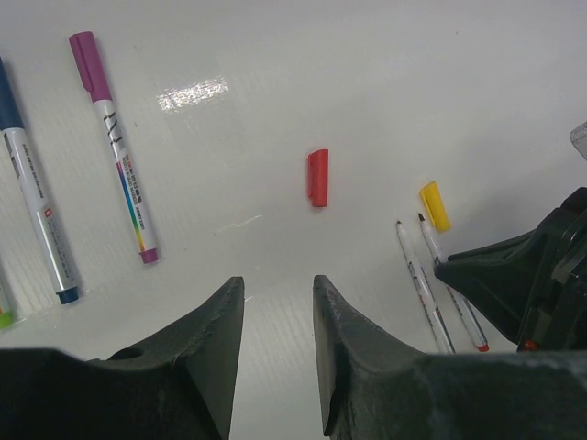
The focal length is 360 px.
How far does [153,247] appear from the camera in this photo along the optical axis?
215mm

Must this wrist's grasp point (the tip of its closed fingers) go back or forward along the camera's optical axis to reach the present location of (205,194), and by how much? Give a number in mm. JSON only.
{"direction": "forward", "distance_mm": 86}

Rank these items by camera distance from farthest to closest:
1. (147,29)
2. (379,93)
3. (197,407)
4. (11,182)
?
(379,93) > (147,29) > (11,182) > (197,407)

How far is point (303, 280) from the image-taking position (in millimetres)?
256

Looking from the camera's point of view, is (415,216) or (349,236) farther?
(415,216)

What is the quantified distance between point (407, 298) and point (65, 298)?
0.237 meters

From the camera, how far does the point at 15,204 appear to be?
0.642 ft

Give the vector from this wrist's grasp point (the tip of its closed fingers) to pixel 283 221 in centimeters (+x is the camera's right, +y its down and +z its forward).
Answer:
(-0.2, -2.6, 10.5)

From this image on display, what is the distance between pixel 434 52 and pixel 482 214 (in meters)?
0.151

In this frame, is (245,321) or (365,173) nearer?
(245,321)

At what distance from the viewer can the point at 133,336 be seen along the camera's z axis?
0.703ft

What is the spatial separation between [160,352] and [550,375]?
0.068 m

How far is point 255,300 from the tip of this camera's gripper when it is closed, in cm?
10.0

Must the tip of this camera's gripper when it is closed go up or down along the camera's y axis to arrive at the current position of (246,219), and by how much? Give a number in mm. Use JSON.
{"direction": "up", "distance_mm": 27}

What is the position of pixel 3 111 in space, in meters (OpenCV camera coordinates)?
(-0.158, -0.060, 0.189)

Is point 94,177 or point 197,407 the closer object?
point 197,407

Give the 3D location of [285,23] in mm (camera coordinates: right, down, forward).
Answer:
(-9, -148, 261)

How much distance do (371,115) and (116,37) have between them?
186 mm

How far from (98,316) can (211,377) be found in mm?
151

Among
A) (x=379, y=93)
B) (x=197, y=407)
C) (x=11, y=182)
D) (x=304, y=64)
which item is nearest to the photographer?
(x=197, y=407)

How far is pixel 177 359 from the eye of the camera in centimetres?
6.9

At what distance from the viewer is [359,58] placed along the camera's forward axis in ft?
0.929

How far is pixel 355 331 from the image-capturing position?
0.091 metres

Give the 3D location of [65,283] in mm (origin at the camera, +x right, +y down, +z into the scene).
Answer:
(-129, 34, 196)

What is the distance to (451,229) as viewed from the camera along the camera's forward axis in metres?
0.308

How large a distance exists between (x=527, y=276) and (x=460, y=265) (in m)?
0.053

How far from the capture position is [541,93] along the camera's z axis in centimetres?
36.0
